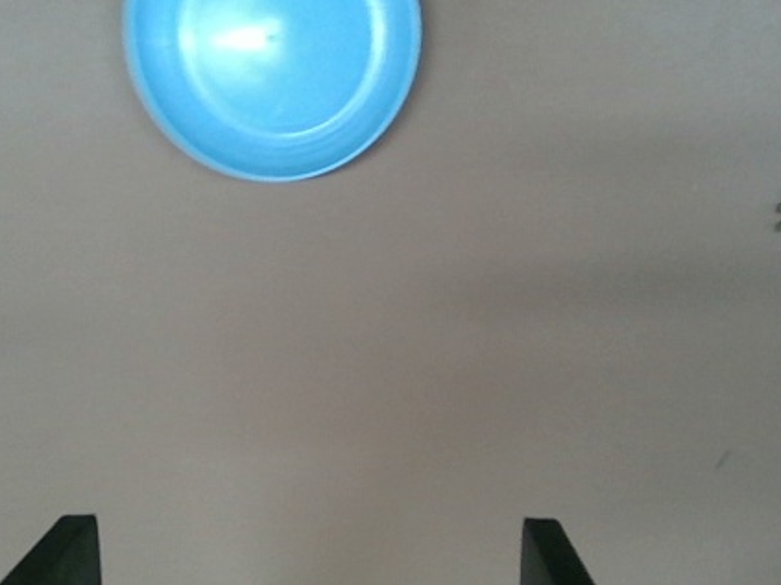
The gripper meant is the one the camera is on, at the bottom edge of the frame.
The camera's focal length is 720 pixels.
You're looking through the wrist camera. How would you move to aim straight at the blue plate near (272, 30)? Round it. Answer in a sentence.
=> Along its own axes, the gripper should go toward the blue plate by 2 inches to the left and 8 inches up.
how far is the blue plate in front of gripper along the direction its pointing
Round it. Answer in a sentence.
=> Along the tool axis, the blue plate sits beyond the tool tip by 14 inches.
